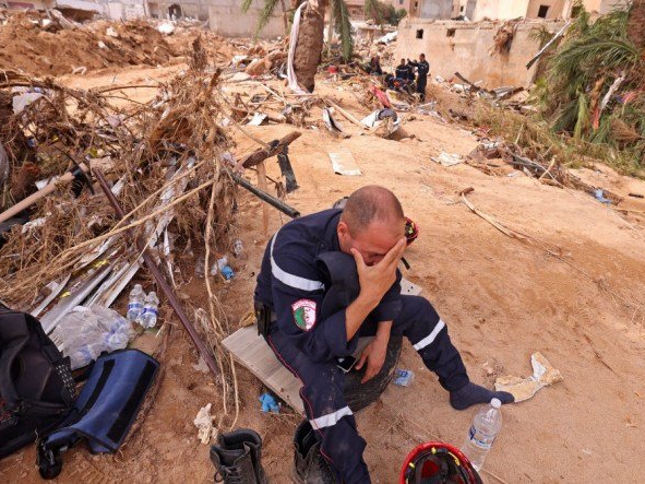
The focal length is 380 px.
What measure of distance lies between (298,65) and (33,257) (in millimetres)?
8339

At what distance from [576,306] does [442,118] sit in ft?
27.4

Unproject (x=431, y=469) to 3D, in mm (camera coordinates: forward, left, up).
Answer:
(1784, -536, -1104)

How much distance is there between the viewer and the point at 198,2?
1220 inches

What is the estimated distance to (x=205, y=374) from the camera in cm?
258

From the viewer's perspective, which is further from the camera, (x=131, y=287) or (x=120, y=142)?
(x=120, y=142)

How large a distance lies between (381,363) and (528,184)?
18.0 ft

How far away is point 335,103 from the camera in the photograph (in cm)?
975

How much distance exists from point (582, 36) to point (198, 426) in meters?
11.9

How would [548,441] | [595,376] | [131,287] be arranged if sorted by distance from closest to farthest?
[548,441] → [595,376] → [131,287]

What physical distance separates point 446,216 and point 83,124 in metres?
4.35

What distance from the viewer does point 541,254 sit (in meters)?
4.04

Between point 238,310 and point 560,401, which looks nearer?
point 560,401

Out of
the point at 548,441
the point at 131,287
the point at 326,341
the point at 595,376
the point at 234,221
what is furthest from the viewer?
the point at 234,221

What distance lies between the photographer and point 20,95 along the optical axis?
15.3ft

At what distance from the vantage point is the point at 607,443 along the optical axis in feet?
7.20

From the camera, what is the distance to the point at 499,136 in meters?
8.53

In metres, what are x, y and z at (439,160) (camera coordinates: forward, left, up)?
(7.05, -2.27, 1.58)

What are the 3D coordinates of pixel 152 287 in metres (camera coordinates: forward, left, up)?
(3.20, 1.38, -0.37)

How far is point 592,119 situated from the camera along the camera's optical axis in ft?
28.5

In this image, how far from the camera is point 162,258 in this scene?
128 inches

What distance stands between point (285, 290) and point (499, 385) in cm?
177

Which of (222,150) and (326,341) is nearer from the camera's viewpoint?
(326,341)
